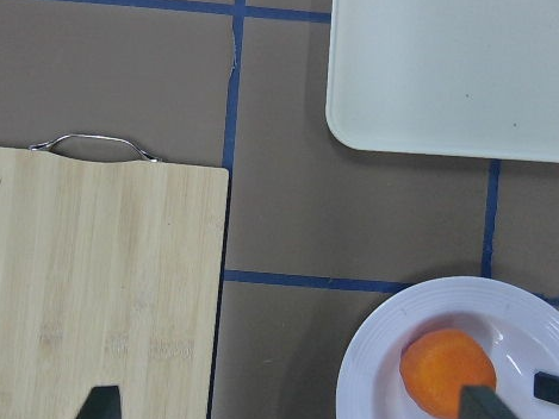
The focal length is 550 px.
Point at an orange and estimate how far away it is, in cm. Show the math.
Pixel: (443, 361)
Endpoints: (412, 399), (479, 345)
Apparent span = √((479 - 412)² + (399 - 345)²) = 86 px
Actual span ≈ 7.1 cm
Distance from the camera = focal length · actual span / apparent span = 550 · 7.1 / 86 = 45.4 cm
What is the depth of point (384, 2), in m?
0.50
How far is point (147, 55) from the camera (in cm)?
49.8
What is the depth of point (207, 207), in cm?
48.4
